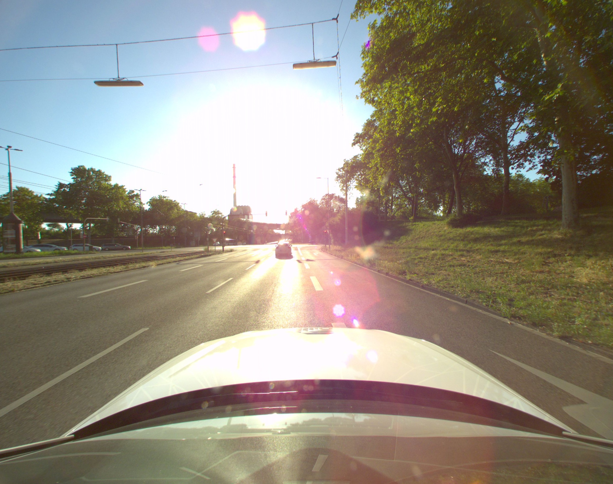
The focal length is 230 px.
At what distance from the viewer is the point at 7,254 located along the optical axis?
26.5 m

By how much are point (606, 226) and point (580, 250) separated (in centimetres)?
280

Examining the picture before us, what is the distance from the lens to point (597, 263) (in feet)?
21.5

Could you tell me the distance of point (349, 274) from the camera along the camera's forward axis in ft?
34.9

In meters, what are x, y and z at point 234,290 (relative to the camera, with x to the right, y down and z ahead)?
(-2.39, 1.54, 7.17)

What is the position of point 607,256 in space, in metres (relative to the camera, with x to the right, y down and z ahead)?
(9.00, 0.49, 6.95)

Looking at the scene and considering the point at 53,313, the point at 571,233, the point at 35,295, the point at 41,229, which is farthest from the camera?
the point at 41,229

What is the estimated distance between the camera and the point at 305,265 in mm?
14362

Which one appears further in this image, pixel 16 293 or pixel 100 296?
pixel 16 293

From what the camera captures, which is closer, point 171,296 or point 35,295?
point 171,296

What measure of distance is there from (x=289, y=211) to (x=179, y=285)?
98.8ft

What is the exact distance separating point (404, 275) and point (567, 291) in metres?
4.45

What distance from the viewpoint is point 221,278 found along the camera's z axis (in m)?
9.95

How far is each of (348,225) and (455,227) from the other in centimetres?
2007

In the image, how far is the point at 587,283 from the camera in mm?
5765

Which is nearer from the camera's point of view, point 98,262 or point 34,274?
point 34,274

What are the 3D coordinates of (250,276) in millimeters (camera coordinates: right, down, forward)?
(-2739, 1581, 10372)

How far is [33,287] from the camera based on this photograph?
8591 mm

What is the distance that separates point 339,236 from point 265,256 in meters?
18.6

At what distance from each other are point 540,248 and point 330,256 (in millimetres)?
15009

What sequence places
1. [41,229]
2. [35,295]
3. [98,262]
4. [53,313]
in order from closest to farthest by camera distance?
[53,313] < [35,295] < [98,262] < [41,229]

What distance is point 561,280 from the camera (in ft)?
20.5

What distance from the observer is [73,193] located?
46.9 meters
